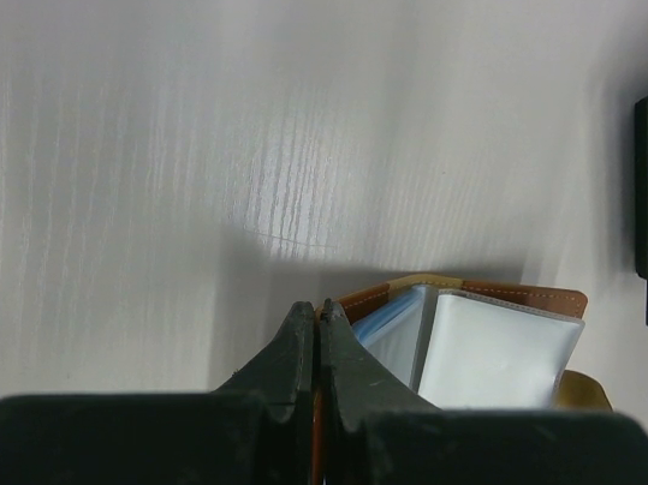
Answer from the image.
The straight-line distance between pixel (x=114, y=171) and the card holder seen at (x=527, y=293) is 0.169 meters.
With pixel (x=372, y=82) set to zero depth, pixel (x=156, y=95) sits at -0.028 meters.
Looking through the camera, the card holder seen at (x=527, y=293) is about 0.203 meters away.
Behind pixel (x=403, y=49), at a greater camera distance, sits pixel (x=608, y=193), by 0.069 meters.
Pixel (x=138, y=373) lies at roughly 0.158 meters from the camera.
